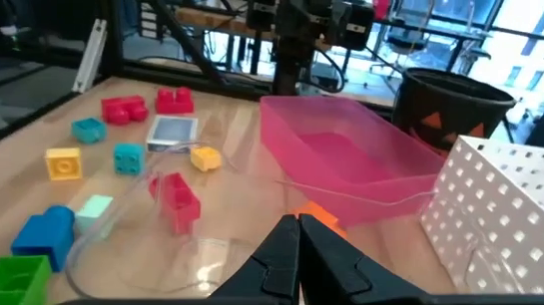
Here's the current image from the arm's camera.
Q: To put the yellow brick at (62, 157) at the green brick at (11, 290), which way in the frame must it move? Choose up or down.
(A) down (B) up
A: A
Q: Judging by depth from the camera, is the yellow brick at (62, 157) farther or closer than the green brick at (11, 290)?
(A) closer (B) farther
A: B
Q: Which lateral side of the yellow brick at (62, 157), as seen in the photo, are the fingertips on?
(A) left (B) right
A: B
